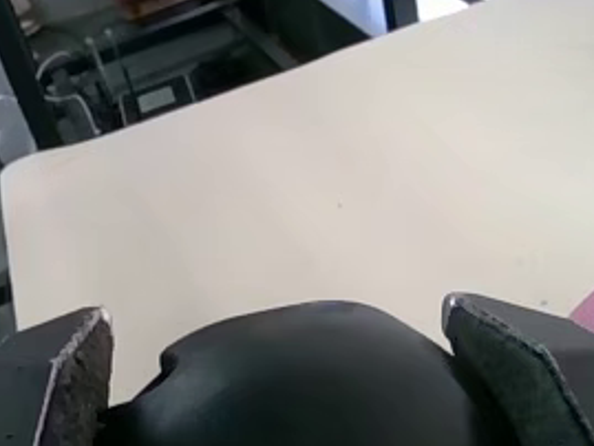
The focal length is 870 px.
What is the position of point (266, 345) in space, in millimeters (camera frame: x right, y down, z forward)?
(-3, 12, 85)

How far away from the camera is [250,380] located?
80 millimetres

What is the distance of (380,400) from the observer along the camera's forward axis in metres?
0.08

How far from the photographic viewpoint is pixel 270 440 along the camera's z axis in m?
0.07

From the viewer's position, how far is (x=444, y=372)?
85 millimetres

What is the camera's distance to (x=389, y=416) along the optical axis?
7.6cm

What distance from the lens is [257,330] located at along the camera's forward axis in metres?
0.09

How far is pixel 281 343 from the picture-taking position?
8.5cm

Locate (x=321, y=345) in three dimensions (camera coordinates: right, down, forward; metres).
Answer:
(0.002, 0.012, 0.084)

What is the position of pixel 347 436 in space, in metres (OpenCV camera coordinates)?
(0.004, 0.018, 0.074)

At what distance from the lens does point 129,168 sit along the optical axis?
0.81 m

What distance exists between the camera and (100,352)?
90 mm
